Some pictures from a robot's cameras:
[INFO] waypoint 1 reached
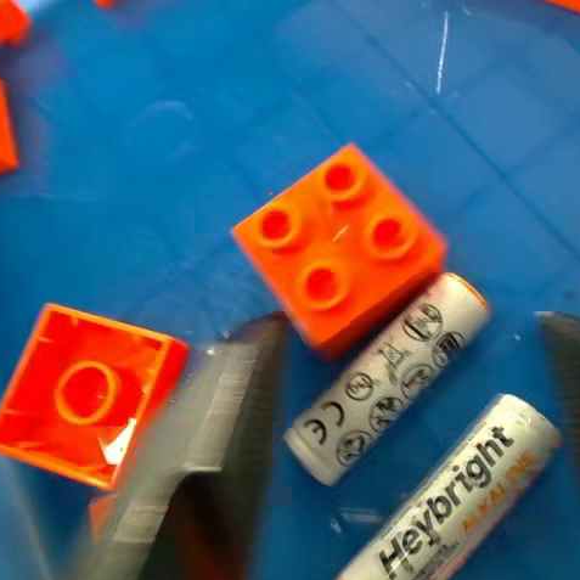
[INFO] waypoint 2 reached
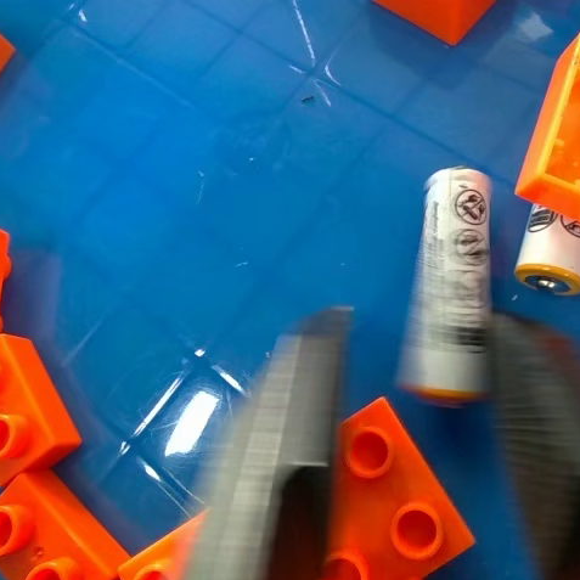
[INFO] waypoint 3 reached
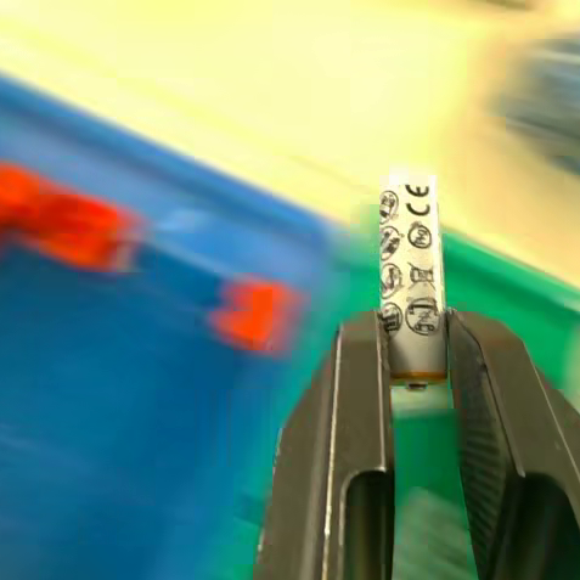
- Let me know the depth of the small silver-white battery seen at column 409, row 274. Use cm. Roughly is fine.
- 10 centimetres
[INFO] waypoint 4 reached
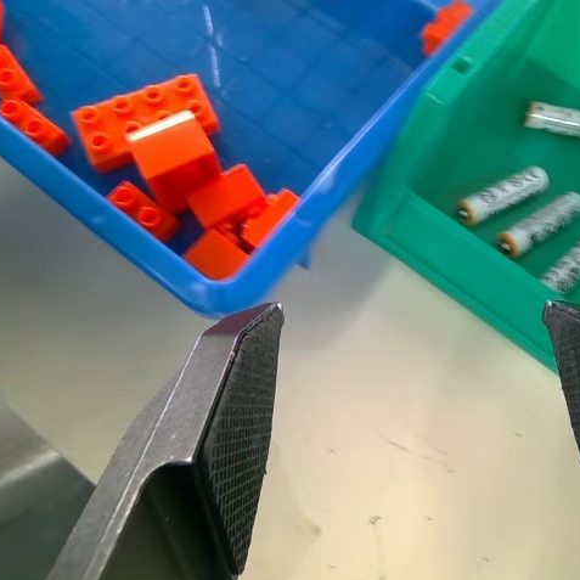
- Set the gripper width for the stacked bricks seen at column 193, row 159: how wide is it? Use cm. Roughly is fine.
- 3 centimetres
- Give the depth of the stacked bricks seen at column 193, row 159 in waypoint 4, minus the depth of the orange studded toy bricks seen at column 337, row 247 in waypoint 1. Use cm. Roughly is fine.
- 10 centimetres
